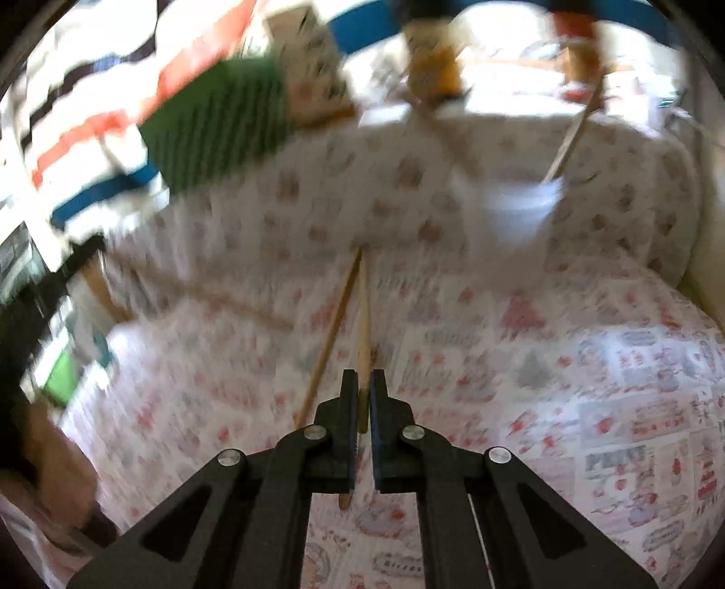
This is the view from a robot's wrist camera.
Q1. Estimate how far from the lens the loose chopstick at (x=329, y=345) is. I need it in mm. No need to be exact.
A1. approximately 236 millimeters

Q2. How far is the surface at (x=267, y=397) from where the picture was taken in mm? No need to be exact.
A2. approximately 211 millimeters

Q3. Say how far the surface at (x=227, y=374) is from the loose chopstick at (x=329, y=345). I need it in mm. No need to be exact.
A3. approximately 106 millimeters

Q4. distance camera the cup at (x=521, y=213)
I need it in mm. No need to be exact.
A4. approximately 166 millimeters

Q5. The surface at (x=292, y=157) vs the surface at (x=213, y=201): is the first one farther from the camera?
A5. no

